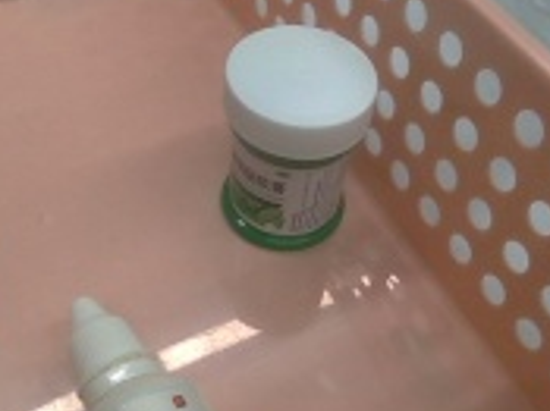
1. Is pixel (517, 321) nearer to the point the photo was taken from than pixel (306, 265)?
yes
2. Is pixel (271, 17) or pixel (319, 390) the nearer one?
pixel (319, 390)
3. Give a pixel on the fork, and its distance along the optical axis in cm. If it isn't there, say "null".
null
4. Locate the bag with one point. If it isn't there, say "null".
null
5. The white-lidded jar is how far from the camera? If it isn't there, say "null".
17.0 cm
